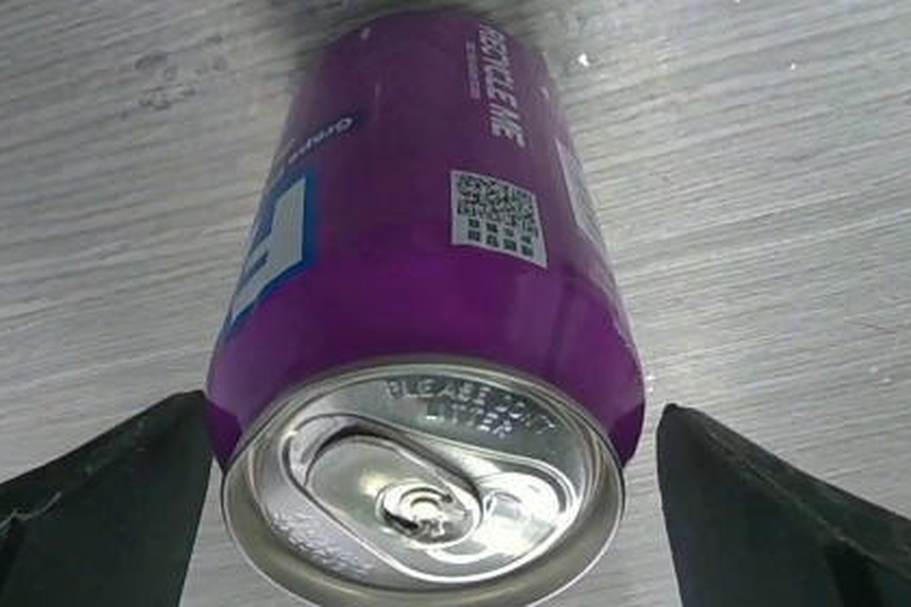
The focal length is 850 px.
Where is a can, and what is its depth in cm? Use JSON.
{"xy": [428, 371], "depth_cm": 10.1}
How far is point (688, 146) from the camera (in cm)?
20.8
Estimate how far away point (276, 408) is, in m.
0.11
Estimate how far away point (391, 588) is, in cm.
12.8
